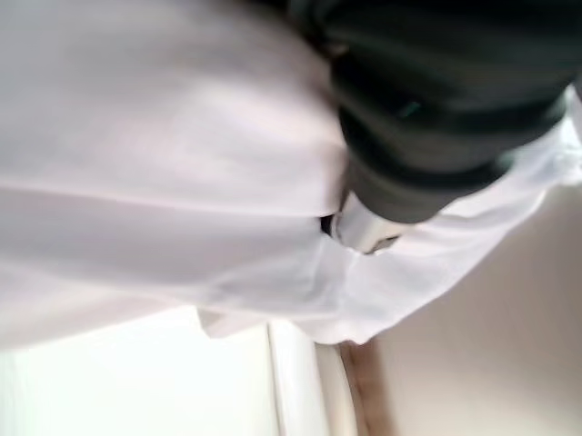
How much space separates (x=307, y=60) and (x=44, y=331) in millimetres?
144

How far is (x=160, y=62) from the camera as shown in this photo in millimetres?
79

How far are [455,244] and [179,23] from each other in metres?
0.121

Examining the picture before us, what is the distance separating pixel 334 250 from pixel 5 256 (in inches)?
4.71

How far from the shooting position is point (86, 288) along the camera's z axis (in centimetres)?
10.8

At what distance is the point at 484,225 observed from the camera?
108 millimetres

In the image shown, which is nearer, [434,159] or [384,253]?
[434,159]

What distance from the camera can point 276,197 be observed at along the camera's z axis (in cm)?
10.0

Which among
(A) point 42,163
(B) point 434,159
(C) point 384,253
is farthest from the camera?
(C) point 384,253

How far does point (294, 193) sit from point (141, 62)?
58 millimetres

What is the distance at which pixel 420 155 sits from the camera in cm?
6.7

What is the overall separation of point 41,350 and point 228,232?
45.8 centimetres

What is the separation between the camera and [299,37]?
76mm

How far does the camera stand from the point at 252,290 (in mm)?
111

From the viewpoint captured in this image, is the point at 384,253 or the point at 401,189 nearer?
the point at 401,189

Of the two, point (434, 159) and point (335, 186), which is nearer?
point (434, 159)

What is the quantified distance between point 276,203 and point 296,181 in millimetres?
11

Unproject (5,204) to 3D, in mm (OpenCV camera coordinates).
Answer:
(-101, -10, 97)

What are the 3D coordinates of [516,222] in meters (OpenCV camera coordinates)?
(0.082, -0.004, 0.107)

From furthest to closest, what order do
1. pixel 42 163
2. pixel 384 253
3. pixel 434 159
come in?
pixel 384 253 → pixel 42 163 → pixel 434 159

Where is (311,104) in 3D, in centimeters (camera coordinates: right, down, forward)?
(0.4, -3.6, 7.9)

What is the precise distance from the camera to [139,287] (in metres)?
0.106

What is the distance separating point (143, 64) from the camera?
80 millimetres
